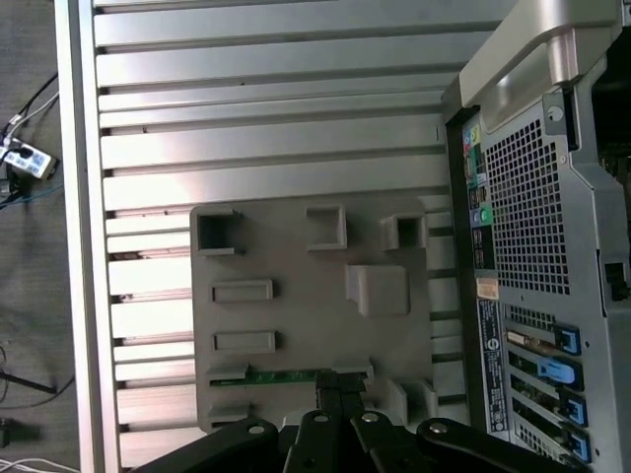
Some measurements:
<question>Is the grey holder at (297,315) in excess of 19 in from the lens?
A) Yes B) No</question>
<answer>B</answer>
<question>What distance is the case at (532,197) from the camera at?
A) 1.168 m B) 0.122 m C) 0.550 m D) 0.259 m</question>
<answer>D</answer>
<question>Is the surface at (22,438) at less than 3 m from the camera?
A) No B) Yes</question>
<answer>B</answer>
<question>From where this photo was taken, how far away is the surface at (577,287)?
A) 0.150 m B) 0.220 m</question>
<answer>B</answer>
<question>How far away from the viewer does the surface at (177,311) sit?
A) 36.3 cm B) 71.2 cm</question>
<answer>A</answer>
